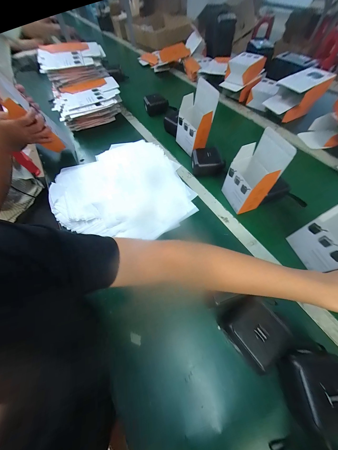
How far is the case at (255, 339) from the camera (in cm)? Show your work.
Endpoints: (225, 304), (275, 363)
Actual span ≈ 14.4 cm
Apparent span = √((275 − 225)² + (363 − 304)²) = 77 px
Focal length ≈ 150 px
Depth = focal length × actual span / apparent span = 150 × 14.4 / 77 = 28.1 cm
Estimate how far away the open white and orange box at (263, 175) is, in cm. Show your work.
Endpoints: (281, 136), (231, 206)
Actual span ≈ 21.8 cm
Apparent span = √((281 − 231)² + (206 − 136)²) = 86 px
Depth = focal length × actual span / apparent span = 150 × 21.8 / 86 = 38.0 cm
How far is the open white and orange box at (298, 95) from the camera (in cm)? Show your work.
Endpoints: (327, 71), (282, 123)
Actual span ≈ 26.2 cm
Apparent span = √((327 − 282)² + (123 − 71)²) = 69 px
Depth = focal length × actual span / apparent span = 150 × 26.2 / 69 = 57.0 cm
